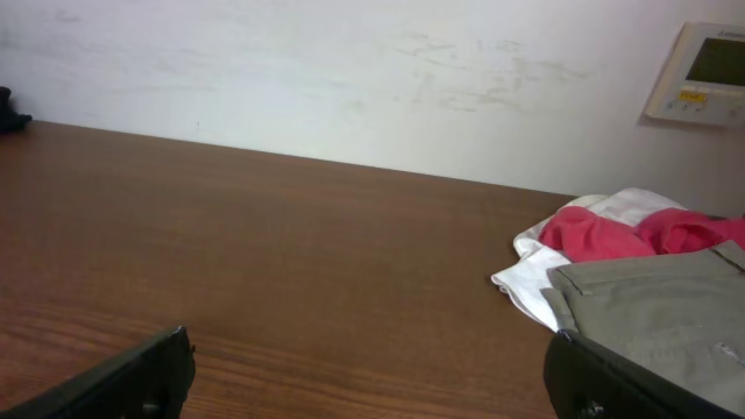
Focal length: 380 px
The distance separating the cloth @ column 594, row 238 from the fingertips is 0.437 meters.
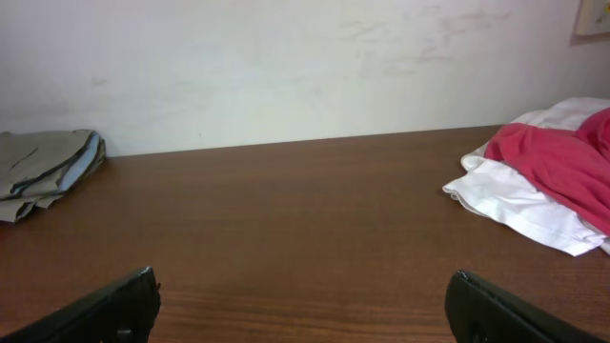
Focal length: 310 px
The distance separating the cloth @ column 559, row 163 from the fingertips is 0.431 meters.
